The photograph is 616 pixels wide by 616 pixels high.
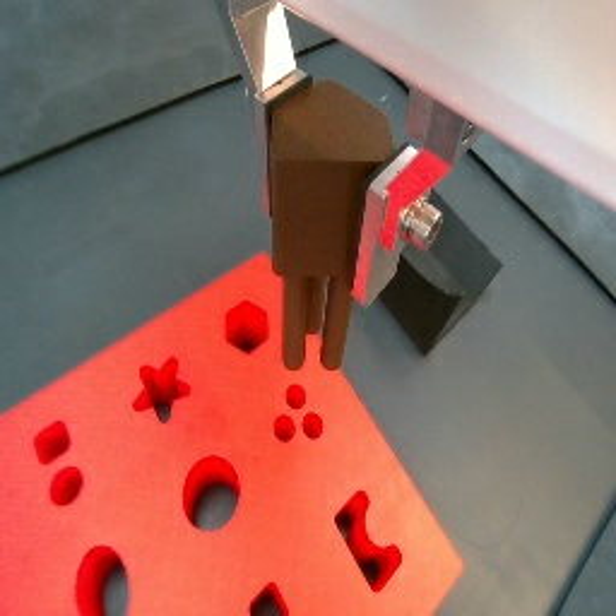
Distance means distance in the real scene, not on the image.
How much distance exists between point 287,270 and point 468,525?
0.813 feet

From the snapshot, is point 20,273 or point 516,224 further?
point 516,224

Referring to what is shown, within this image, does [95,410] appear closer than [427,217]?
No

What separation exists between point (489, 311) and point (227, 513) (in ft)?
0.97

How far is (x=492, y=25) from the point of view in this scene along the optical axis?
0.209 ft

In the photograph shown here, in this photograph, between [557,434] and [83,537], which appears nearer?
[83,537]

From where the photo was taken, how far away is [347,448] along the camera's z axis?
25.8 cm

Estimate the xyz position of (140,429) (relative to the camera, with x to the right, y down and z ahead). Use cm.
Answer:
(-10.5, 5.8, 24.6)

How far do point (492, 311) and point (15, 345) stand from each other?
0.44m

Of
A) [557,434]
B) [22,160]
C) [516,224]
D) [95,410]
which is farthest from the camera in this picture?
[516,224]

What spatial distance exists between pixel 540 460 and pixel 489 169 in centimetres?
29.2

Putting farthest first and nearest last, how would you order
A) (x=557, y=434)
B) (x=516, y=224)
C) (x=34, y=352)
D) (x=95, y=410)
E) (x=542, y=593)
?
(x=516, y=224) → (x=557, y=434) → (x=34, y=352) → (x=542, y=593) → (x=95, y=410)

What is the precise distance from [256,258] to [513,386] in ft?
0.84

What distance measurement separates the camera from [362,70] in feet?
1.81

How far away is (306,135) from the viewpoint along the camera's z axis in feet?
0.39

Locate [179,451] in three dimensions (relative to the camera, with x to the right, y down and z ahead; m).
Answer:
(-0.079, 0.068, 0.243)

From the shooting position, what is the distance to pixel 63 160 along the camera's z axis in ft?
1.33

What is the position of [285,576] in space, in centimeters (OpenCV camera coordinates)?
(-0.9, 11.8, 22.1)

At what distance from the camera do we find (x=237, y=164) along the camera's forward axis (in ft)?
1.43

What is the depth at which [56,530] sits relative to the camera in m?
0.22

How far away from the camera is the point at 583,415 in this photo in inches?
13.80

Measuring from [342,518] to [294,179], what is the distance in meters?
0.22

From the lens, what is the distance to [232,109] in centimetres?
47.5
